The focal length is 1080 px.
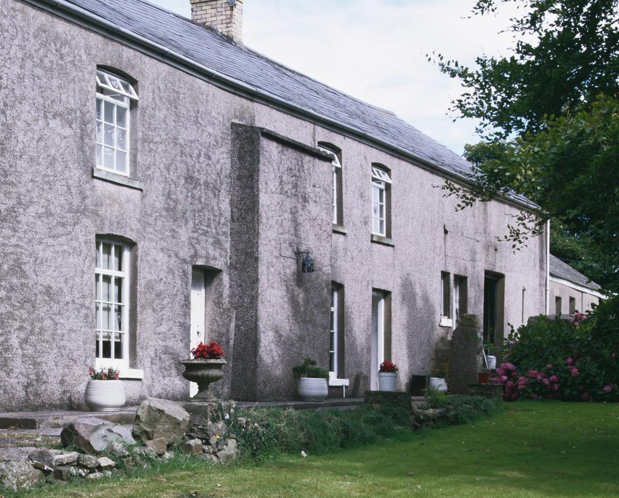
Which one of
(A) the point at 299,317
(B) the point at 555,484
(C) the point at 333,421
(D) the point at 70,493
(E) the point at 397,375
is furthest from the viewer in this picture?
(E) the point at 397,375

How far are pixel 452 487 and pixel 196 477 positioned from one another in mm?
2629

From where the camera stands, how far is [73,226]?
15117 millimetres

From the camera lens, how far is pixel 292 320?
19.8 metres

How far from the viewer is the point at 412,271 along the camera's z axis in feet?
86.3

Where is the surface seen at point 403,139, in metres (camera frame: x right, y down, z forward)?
(2.43, -2.86, 28.57)

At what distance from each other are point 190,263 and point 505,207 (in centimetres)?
1655

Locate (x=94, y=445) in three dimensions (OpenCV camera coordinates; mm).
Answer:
(-2087, 1917, 10466)

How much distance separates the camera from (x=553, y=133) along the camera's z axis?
14.5 m

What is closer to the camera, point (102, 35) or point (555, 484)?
point (555, 484)

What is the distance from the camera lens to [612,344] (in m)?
13.7

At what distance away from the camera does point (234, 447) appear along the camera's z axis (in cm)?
1243

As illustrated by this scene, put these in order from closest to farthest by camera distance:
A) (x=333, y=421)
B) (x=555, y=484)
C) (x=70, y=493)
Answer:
(x=70, y=493)
(x=555, y=484)
(x=333, y=421)

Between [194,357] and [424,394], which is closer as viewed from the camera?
[194,357]

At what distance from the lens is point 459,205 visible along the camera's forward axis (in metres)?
24.3

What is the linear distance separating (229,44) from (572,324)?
11.4 meters

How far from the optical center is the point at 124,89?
16.5 meters

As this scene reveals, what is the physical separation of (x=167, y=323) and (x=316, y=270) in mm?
4207

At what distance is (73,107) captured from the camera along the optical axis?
599 inches

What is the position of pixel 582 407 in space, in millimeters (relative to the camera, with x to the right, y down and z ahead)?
(5672, 3300, 23557)

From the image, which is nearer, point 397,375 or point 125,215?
point 125,215

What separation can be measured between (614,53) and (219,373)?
793 centimetres

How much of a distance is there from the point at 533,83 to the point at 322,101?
7.75 metres
